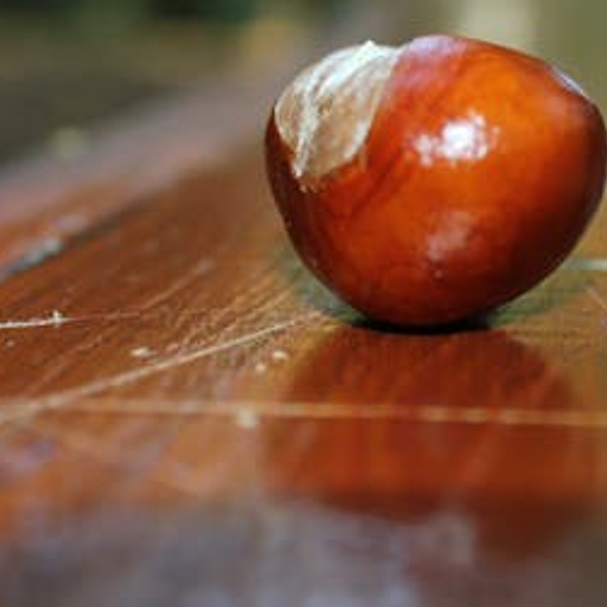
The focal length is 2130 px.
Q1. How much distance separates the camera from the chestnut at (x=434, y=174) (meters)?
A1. Close to 0.193 m.

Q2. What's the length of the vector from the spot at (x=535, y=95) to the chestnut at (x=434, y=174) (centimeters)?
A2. Roughly 1.2 cm.

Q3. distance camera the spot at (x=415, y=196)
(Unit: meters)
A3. 0.193 m, roughly.

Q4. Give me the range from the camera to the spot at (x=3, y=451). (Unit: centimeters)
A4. Approximately 16.6 cm.

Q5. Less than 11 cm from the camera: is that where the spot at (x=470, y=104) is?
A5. No

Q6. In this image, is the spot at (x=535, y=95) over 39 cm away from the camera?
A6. No

